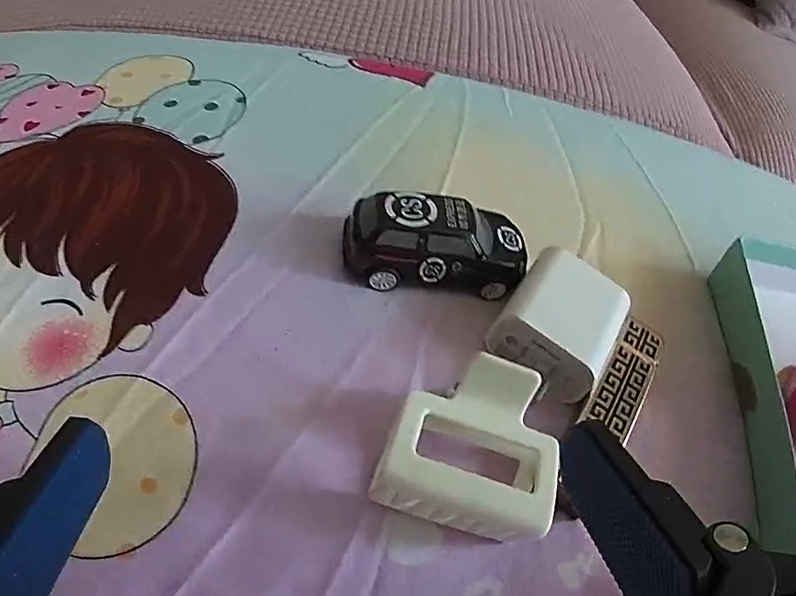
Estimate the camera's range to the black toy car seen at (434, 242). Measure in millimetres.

That's 188 millimetres.

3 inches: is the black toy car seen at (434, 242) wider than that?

Nope

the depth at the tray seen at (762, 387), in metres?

Around 0.156 metres.

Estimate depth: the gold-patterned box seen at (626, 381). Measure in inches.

Roughly 6.6 inches from the viewpoint.

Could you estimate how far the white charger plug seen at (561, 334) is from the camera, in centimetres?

Looks like 16.6 centimetres.

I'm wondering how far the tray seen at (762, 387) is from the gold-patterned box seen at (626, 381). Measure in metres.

~0.064 metres

